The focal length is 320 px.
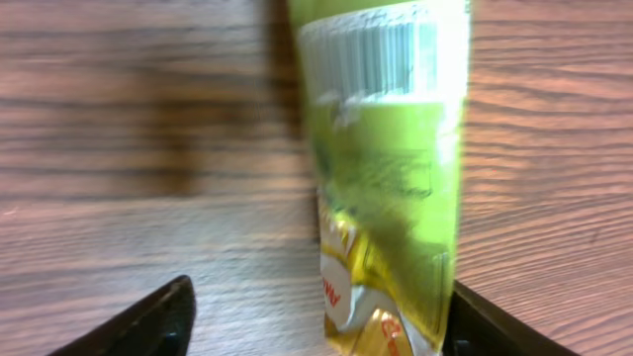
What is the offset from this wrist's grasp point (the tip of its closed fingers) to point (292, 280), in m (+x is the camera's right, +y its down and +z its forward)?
(-0.009, 0.012, 0.050)

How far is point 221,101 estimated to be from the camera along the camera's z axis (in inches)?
4.51

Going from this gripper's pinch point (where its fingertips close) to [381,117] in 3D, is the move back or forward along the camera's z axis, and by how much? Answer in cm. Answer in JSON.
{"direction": "back", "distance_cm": 2.2}

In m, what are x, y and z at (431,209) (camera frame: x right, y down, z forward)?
(0.028, 0.008, 0.075)

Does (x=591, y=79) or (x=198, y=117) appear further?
(x=591, y=79)

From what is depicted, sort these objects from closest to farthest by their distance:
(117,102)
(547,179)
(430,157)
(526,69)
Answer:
1. (430,157)
2. (117,102)
3. (526,69)
4. (547,179)

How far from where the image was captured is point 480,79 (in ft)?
0.466

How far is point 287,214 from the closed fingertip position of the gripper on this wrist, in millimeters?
45

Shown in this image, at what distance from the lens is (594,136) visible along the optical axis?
0.172m

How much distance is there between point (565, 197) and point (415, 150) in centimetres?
16.1

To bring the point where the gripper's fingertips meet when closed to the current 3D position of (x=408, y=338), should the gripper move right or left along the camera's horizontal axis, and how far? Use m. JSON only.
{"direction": "right", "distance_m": 0.025}

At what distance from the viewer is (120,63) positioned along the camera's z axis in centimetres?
10.2

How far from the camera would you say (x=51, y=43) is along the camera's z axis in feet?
0.315

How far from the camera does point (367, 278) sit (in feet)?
0.289

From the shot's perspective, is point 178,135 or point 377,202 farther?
point 178,135

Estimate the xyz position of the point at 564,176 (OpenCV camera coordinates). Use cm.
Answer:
(13.8, 0.0, 17.5)

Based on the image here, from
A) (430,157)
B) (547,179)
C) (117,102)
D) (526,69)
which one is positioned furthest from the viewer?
(547,179)

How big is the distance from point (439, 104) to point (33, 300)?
5.92 inches

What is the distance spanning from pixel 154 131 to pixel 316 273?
0.090m

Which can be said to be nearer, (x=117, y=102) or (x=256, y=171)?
(x=117, y=102)

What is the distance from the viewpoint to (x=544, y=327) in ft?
0.689

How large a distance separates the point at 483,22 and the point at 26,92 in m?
0.169

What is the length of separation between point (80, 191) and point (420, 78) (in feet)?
0.376

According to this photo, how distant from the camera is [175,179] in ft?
0.386

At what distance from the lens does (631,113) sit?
0.574 ft

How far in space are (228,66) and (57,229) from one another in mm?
83

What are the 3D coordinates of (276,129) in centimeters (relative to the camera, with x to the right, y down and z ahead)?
(-1.4, -1.8, 12.3)
